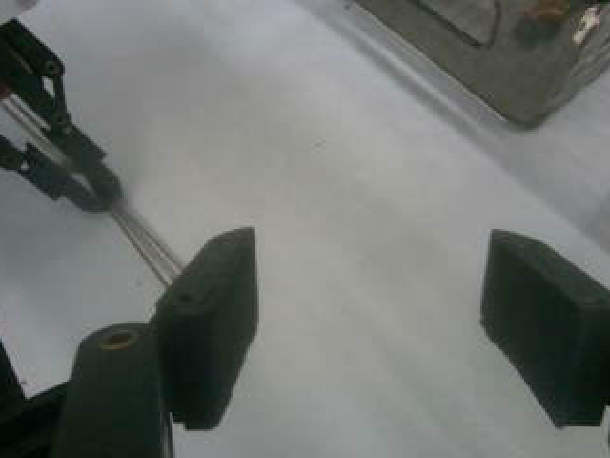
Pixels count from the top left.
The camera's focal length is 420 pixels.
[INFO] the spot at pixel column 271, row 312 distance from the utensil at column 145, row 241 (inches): 3.1
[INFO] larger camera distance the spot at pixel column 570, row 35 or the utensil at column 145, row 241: utensil at column 145, row 241
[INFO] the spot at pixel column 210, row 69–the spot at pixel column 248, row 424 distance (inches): 7.9
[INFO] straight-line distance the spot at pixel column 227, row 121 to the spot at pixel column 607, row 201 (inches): 7.8
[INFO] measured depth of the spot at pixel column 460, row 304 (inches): 7.1
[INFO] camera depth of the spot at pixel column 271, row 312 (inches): 7.7
